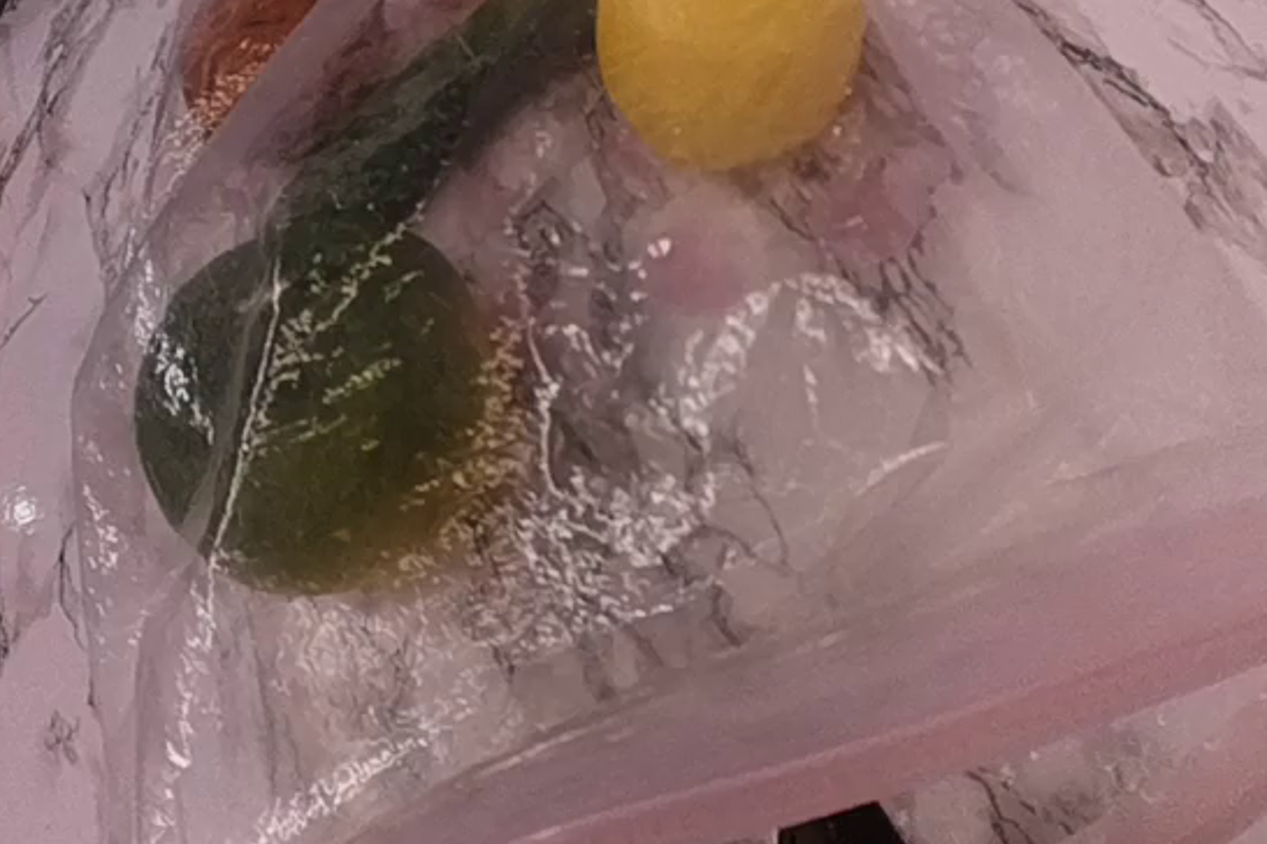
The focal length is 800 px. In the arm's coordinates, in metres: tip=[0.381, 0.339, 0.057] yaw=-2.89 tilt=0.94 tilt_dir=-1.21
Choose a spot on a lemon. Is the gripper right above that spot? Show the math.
Lemon: at (729, 5)
Where the gripper would land: (702, 763)
Gap right in the picture ≈ 0.017 m
Gap up in the picture ≈ 0.137 m
Picture right, in the arm's axes = (cos(yaw), sin(yaw)) = (cos(-2.89), sin(-2.89)) = (-0.969, -0.249)
Picture up, in the arm's axes = (-sin(yaw), cos(yaw)) = (0.249, -0.969)
Move = gap right × picture right + gap up × picture up = 0.017 × (-0.969, -0.249) + 0.137 × (0.249, -0.969) = (0.018, -0.137) m
New position = tip + move = (0.381, 0.339) + (0.018, -0.137) = (0.399, 0.202) m
Distance to move = √(0.018² + (-0.137)²) = 0.138 m
Lined up (within 0.02 m)? 0.138 ≥ 0.02, so no
